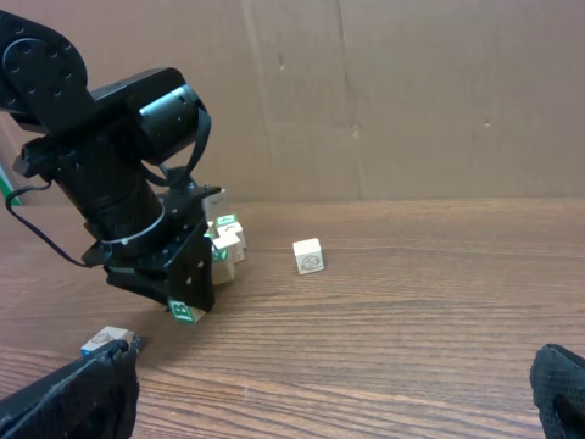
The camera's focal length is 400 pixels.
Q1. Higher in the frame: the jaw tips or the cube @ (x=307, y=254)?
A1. the cube @ (x=307, y=254)

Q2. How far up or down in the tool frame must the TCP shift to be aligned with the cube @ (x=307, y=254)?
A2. 6.2 inches down

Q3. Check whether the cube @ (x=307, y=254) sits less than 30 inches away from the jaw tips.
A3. yes

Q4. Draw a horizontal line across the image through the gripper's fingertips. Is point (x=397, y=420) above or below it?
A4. below

